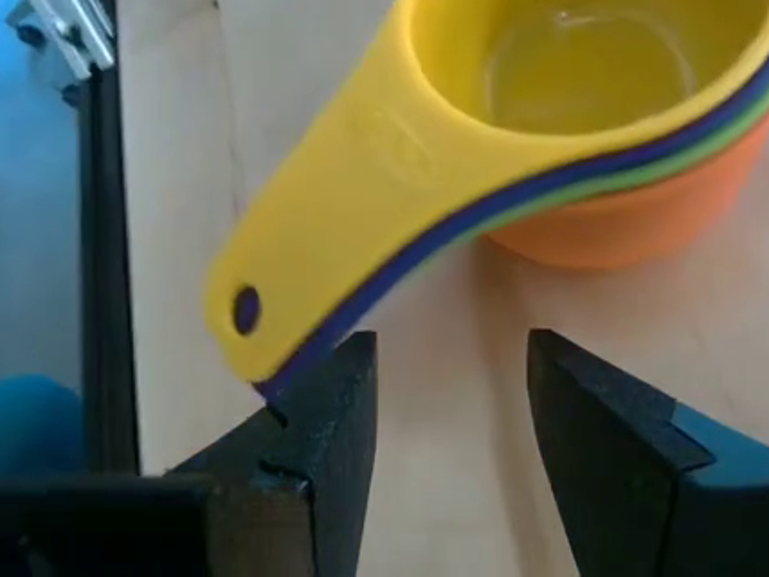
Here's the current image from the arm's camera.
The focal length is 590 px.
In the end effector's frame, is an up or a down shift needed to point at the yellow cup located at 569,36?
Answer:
You'd move up.
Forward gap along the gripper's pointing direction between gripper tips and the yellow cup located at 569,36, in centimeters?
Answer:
4.6cm ahead.
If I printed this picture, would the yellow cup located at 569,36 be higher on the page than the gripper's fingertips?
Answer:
Yes.
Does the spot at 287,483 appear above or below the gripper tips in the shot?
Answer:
In the shot, the spot at 287,483 is below the gripper tips.
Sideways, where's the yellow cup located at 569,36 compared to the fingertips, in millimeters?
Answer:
Probably 27mm right.
